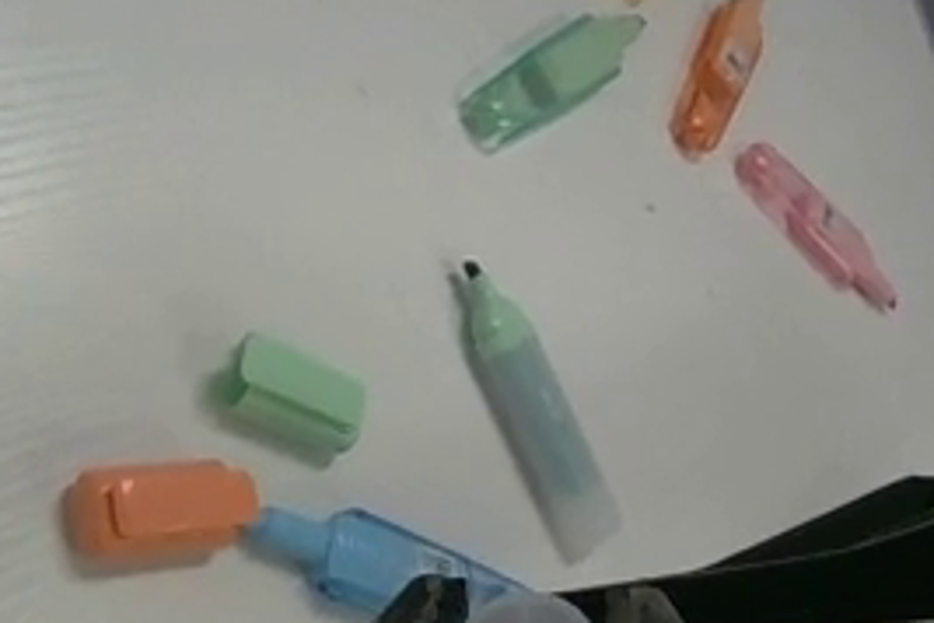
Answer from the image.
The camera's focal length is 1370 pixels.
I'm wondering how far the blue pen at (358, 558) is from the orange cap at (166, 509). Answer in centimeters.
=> The segment joining the orange cap at (166, 509) and the blue pen at (358, 558) has a length of 6 cm.
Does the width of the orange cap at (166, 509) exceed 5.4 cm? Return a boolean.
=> false
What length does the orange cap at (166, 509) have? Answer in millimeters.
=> In real life, the orange cap at (166, 509) is about 48 mm long.
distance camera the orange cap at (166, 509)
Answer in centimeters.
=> In camera coordinates, the orange cap at (166, 509) has a depth of 34 cm.
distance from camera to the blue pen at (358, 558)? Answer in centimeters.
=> The estimated depth of the blue pen at (358, 558) from the camera is 38 cm.
